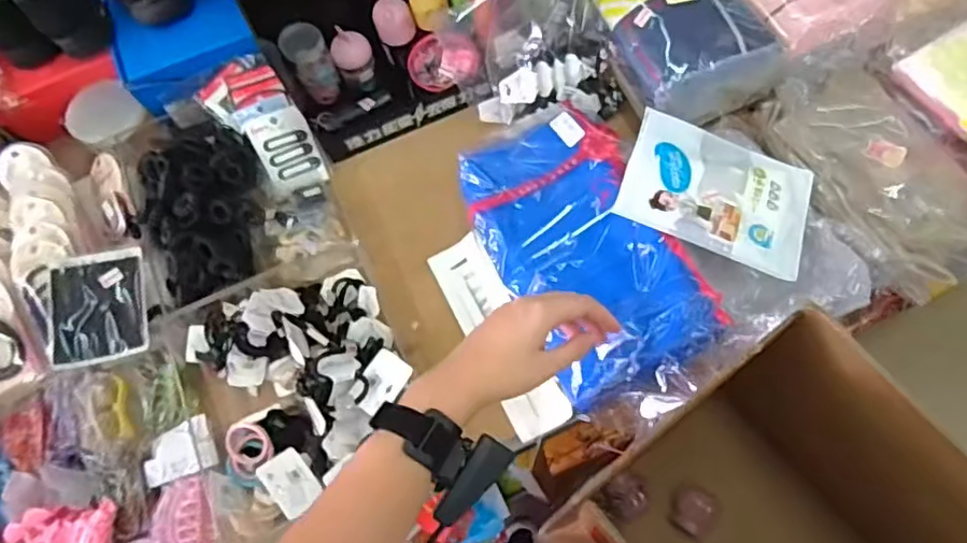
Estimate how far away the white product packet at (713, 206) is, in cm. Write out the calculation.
Opposite edges: (626, 163), (804, 234)
Physical size: about 23.3 cm
Size in pixels = sqrt((804 - 626)^2 + (234 - 163)^2) = 192 px
Focal length: about 640 px
Distance = focal length * physical size / size in pixels = 640 * 23.3 / 192 = 77.7 cm
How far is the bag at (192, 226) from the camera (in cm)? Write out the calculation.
Opposite edges: (200, 123), (200, 301)
Physical size: about 23.1 cm
Size in pixels = 301 - 123 = 178 px
Distance = focal length * physical size / size in pixels = 640 * 23.1 / 178 = 83.1 cm
